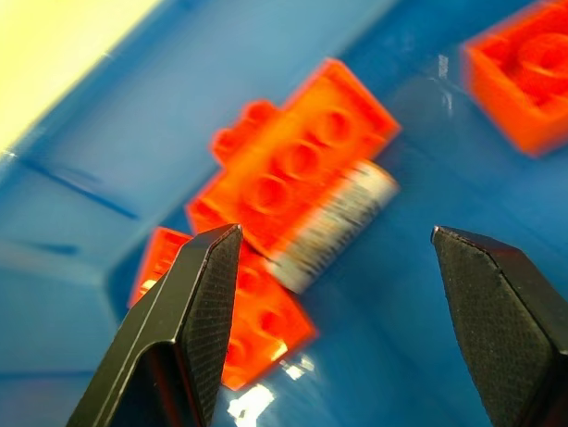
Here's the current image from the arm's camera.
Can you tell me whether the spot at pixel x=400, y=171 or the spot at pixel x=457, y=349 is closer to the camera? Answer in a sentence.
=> Of the spot at pixel x=400, y=171 and the spot at pixel x=457, y=349, the camera is closer to the spot at pixel x=457, y=349.
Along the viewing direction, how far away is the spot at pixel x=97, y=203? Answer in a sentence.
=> The camera sees the spot at pixel x=97, y=203 at a depth of 13.7 cm.
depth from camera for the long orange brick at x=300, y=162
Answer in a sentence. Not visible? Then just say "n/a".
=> Relative to the camera, the long orange brick at x=300, y=162 sits at a depth of 12.6 cm.
